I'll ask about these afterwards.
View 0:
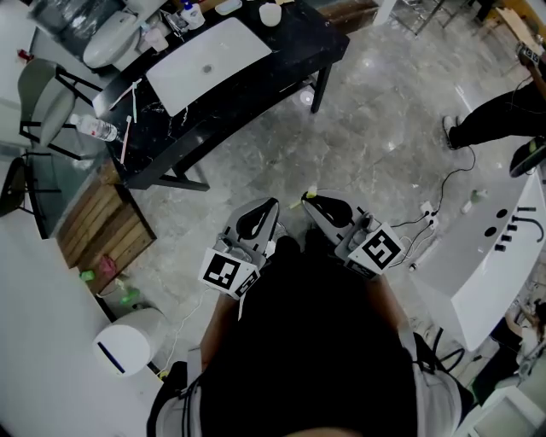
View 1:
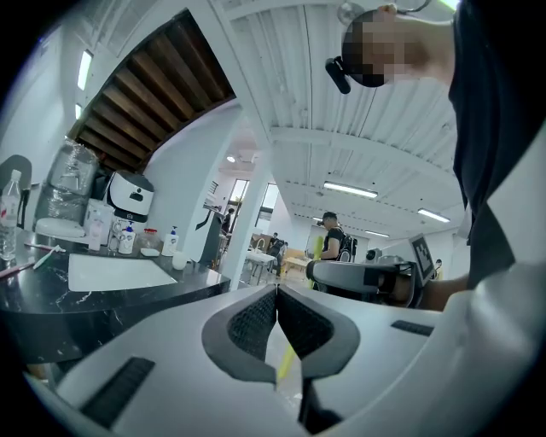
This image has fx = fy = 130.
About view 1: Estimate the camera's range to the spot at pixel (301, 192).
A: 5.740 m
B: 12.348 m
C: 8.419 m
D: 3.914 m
D
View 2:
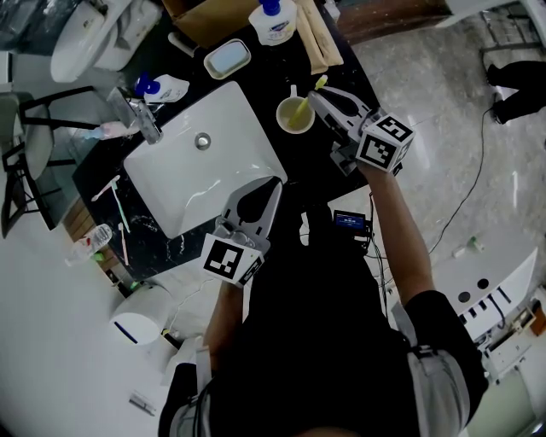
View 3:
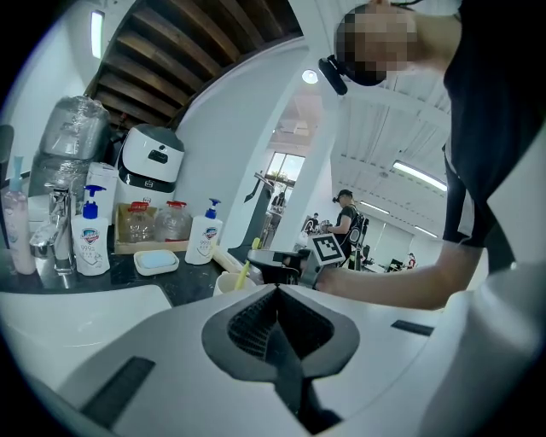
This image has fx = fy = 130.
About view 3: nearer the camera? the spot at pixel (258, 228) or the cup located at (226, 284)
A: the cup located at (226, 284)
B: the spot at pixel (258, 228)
A
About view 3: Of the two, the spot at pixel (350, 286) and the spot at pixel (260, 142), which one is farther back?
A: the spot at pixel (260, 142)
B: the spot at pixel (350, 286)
A
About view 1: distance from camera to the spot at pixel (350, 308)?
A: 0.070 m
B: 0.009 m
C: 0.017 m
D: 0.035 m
A
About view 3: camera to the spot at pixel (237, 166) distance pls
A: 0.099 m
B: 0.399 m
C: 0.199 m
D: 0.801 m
D
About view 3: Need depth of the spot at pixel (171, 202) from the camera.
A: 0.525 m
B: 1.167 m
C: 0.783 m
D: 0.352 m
C
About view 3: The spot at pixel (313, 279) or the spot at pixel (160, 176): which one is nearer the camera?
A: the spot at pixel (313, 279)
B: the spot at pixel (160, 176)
A
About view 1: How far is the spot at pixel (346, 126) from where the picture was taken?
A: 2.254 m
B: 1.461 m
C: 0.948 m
B
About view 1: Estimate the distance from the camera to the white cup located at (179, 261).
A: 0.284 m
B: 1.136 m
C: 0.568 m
C
